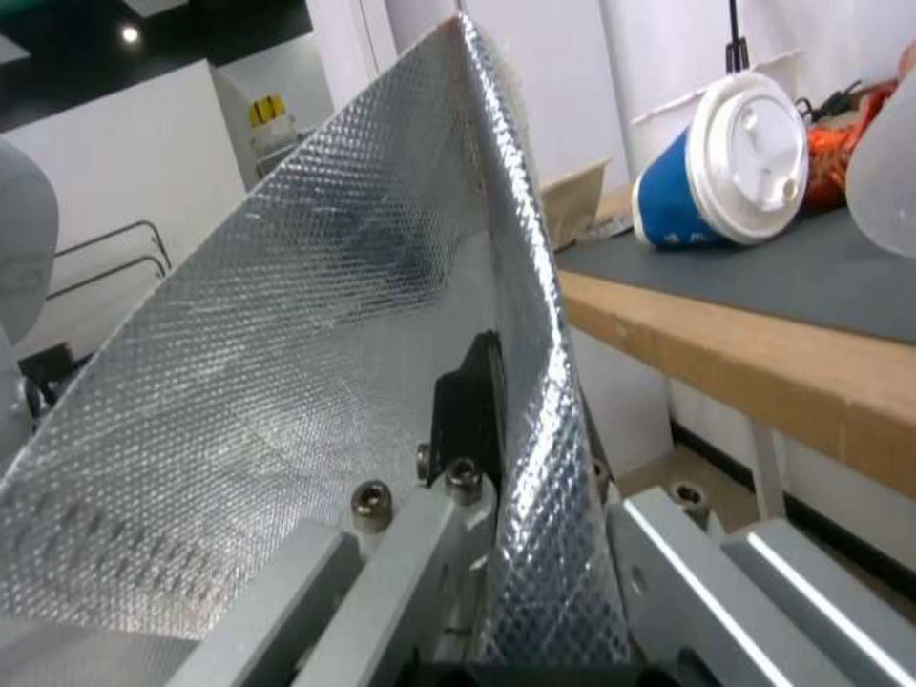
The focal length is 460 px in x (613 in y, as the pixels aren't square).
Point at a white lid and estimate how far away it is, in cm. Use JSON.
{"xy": [749, 139], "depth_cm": 30.2}
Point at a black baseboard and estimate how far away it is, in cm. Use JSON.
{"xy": [822, 523], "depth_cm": 104.9}
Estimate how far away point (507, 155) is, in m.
0.12
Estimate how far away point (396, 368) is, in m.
0.17
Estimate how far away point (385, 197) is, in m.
0.15
